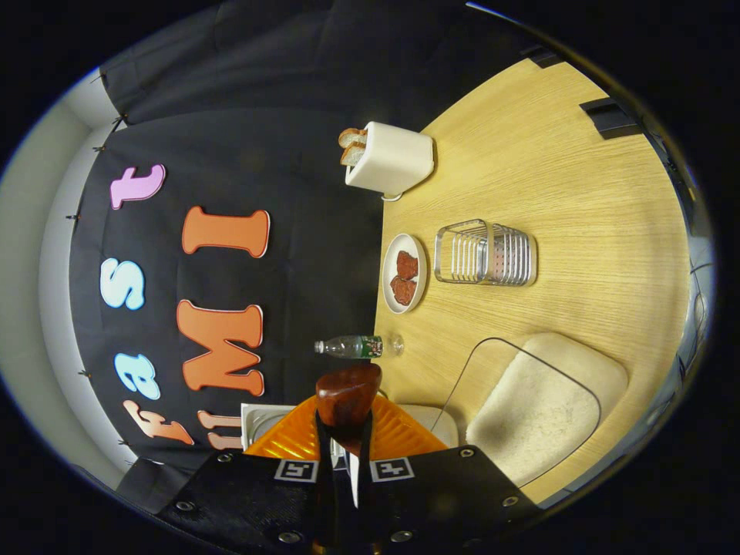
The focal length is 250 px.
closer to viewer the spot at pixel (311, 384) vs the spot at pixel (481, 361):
spot at pixel (481, 361)
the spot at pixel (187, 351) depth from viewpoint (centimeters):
62.0
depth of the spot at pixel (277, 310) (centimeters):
73.3
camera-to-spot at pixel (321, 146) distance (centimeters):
73.8
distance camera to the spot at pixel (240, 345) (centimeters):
69.3
